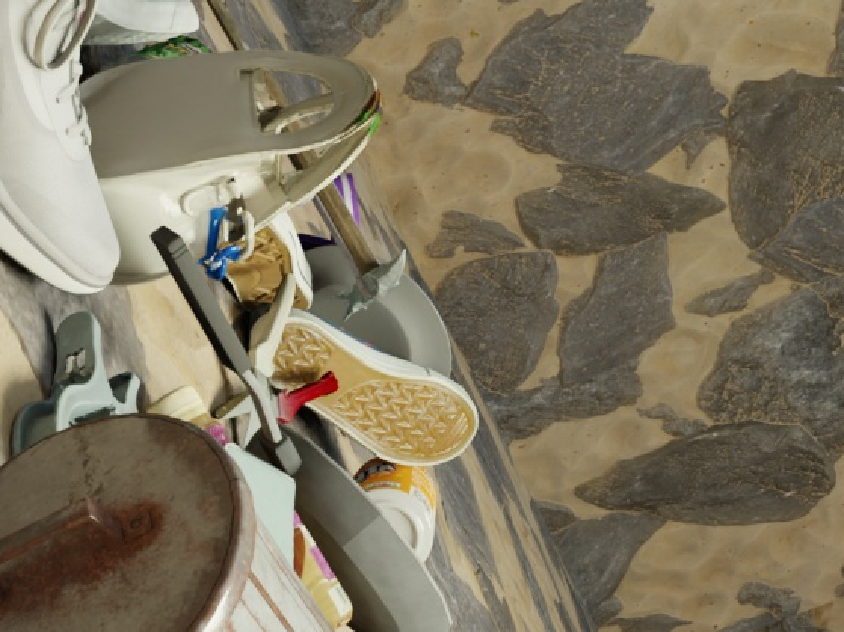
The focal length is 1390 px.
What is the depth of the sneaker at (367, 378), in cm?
118.5
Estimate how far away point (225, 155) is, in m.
0.792
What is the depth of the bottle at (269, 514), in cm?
80.3
